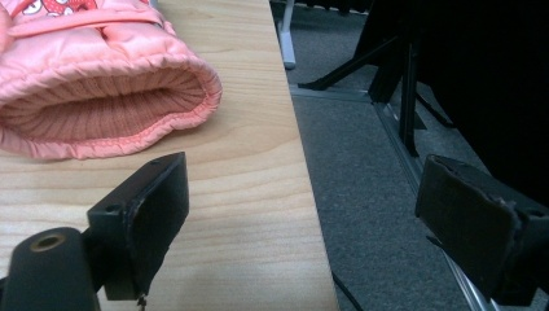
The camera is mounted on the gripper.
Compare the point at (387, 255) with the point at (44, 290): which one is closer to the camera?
the point at (44, 290)

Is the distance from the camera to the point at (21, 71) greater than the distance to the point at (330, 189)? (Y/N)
N

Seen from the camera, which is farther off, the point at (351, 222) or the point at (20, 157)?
the point at (351, 222)

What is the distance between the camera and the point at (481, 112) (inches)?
39.8 in

